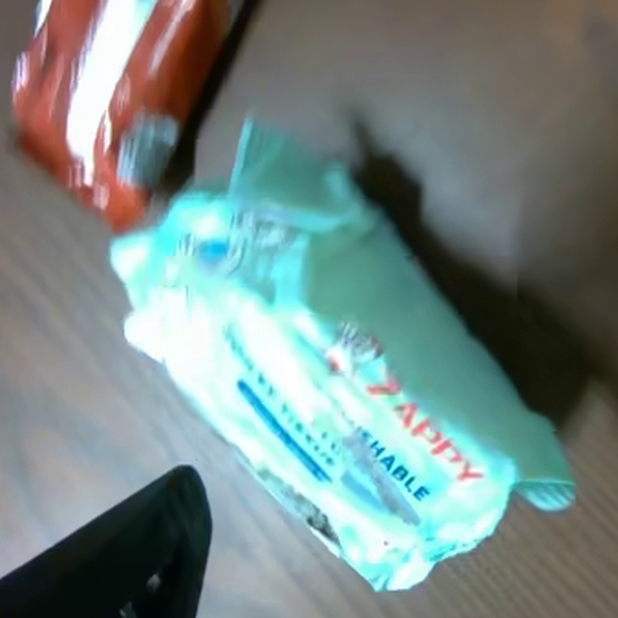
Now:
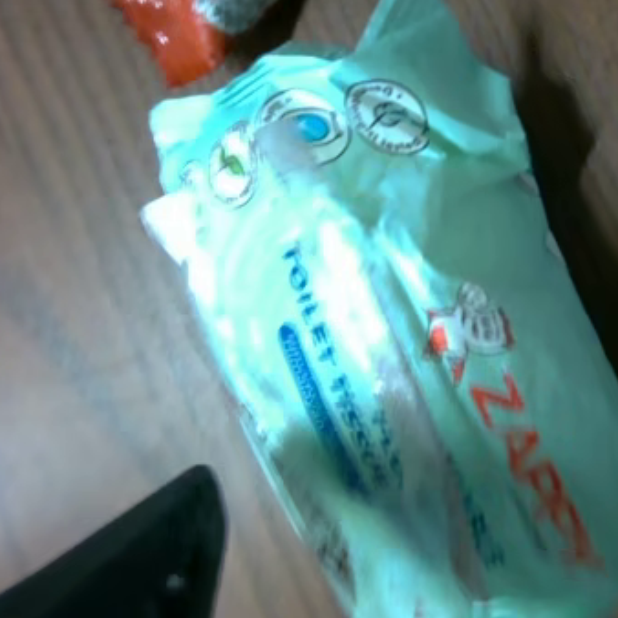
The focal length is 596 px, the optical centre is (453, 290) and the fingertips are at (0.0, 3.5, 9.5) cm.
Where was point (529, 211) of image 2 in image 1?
[386, 250]
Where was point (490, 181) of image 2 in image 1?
[349, 243]
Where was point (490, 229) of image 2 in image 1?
[357, 274]
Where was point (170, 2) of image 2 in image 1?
[100, 182]
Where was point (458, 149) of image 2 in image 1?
[316, 233]
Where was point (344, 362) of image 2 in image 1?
[282, 394]
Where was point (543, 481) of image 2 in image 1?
[428, 432]
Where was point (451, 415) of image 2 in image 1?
[358, 407]
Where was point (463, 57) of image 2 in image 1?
[304, 167]
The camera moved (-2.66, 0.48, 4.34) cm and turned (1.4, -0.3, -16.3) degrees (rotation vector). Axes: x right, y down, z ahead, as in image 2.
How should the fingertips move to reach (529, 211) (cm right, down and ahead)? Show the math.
In image 1: (386, 250)
Lens distortion: small
With the camera's turn undone = (386, 250) rotated by (-1.4, 0.3, 16.3) degrees = (401, 248)
Shift in x = 401 - 529 = -128 px
Pixels from centre = 401 - 453 = -52 px
Depth = (focal length · move right - pixels from centre · move ahead) / shift = (596 · (-2.66) - (-52) · 4.34) / (-128) = (-1585.36 - (-225.68)) / (-128) = -1359.68 / (-128) = 10.6 cm
Right of the camera = (x - centre x) · depth / focal length = (529 - 453) · 10.6 / 596 = 1.4 cm
Down from the camera = (y - centre y) · depth / focal length = (211 - 290) · 10.6 / 596 = -1.4 cm
From the fingertips = (right, down, depth) - fingertips = (1.4, -1.4, 10.6) - (0.0, 3.5, 9.5) = (1.4, -4.9, 1.1) cm
Would the fingertips close on that exact spot? no
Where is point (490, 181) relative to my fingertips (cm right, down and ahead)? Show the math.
In image 1: (349, 243)
Lens distortion: small
With the camera's turn undone = (349, 243) rotated by (-1.4, 0.3, 16.3) degrees = (368, 231)
Shift in x = 368 - 490 = -122 px
Pixels from centre = 368 - 453 = -85 px
Depth = (focal length · move right - pixels from centre · move ahead) / shift = (596 · (-2.66) - (-85) · 4.34) / (-122) = (-1585.36 - (-368.9)) / (-122) = -1216.46 / (-122) = 10.0 cm
Right of the camera = (x - centre x) · depth / focal length = (490 - 453) · 10.0 / 596 = 0.6 cm
Down from the camera = (y - centre y) · depth / focal length = (181 - 290) · 10.0 / 596 = -1.8 cm
From the fingertips = (right, down, depth) - fingertips = (0.6, -1.8, 10.0) - (0.0, 3.5, 9.5) = (0.6, -5.3, 0.5) cm
Would the fingertips close on that exact spot? no
